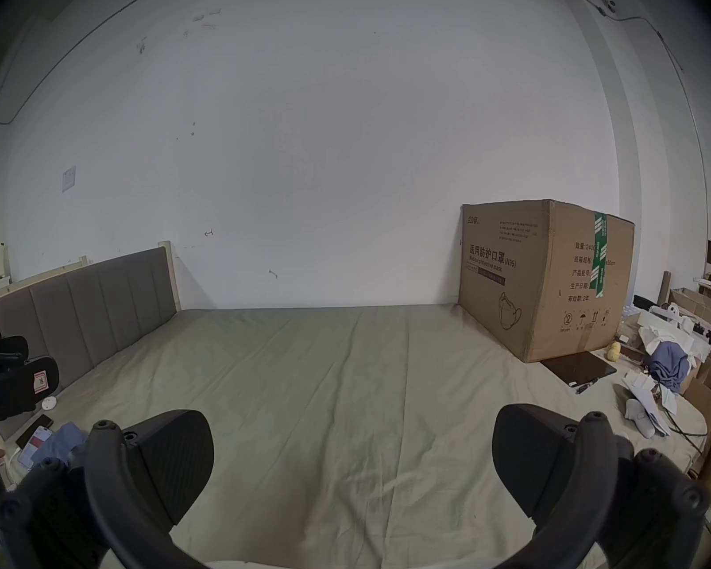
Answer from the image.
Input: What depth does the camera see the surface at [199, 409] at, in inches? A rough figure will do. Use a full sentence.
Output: The surface at [199, 409] has a depth from the camera of 18 in.
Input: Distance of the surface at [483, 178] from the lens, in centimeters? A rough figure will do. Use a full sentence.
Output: The estimated depth of the surface at [483, 178] from the camera is 108 cm.
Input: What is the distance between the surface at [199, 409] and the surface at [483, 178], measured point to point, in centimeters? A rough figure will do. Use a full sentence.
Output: The surface at [483, 178] lies at a distance from the surface at [199, 409] of about 143 cm.
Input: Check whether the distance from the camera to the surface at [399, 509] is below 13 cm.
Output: No
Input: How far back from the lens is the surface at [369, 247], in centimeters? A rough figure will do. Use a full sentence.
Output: The estimated depth of the surface at [369, 247] from the camera is 116 cm.
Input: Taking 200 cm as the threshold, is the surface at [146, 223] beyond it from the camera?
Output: No
